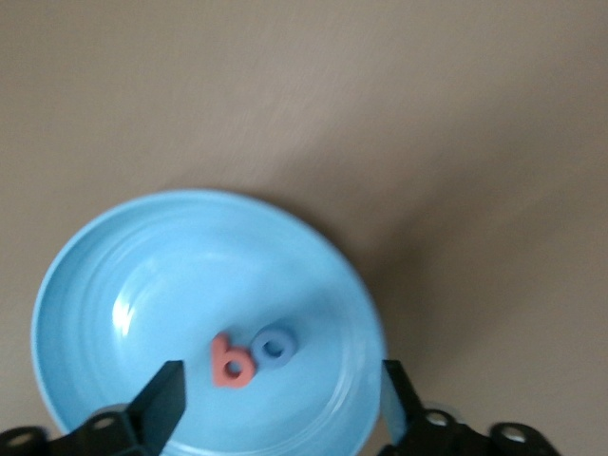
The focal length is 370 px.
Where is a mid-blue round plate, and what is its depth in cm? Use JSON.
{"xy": [115, 275], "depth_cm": 21.1}
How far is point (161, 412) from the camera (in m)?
0.128
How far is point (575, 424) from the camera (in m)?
0.224
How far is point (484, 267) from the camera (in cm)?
20.9
